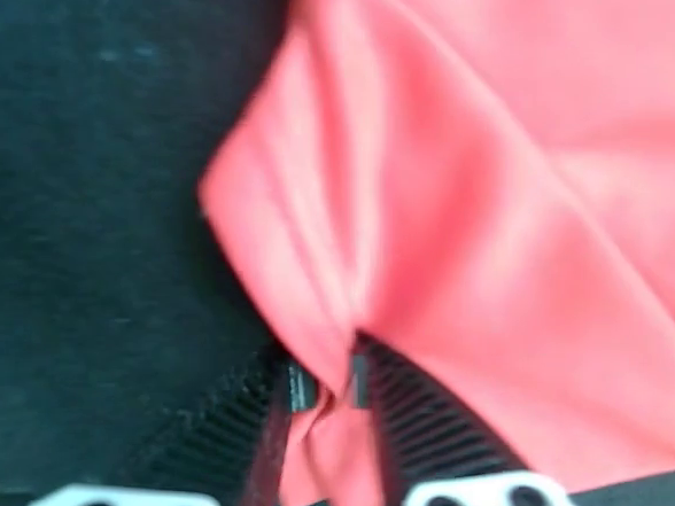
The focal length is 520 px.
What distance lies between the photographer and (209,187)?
0.363 ft

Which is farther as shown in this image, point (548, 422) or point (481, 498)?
point (548, 422)

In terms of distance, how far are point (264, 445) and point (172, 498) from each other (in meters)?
0.02

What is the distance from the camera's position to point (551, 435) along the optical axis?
13.8 centimetres

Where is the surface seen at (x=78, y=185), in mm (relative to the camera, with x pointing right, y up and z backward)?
(-55, 14, -111)

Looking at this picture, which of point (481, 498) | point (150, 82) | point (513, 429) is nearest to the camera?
point (481, 498)

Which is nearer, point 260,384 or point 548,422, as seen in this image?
point 260,384

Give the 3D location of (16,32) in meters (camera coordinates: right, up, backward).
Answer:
(-0.060, 0.042, -0.098)

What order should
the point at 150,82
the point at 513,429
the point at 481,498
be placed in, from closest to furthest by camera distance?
the point at 481,498 < the point at 150,82 < the point at 513,429

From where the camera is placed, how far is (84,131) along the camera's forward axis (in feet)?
0.35

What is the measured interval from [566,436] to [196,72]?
0.416 ft

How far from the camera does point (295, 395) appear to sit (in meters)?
0.12

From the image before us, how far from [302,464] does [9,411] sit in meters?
0.08

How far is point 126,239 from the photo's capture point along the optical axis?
0.380ft

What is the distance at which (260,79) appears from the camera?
4.08 inches

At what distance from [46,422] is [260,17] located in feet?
0.38

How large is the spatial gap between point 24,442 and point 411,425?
0.356 ft

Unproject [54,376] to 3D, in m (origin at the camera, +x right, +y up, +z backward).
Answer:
(-0.071, -0.031, -0.131)

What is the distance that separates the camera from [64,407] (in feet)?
0.44

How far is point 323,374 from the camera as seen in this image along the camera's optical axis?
12.0cm

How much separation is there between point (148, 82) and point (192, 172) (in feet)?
0.06

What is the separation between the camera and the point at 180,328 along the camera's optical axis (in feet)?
0.41

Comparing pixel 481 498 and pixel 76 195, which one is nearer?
pixel 481 498
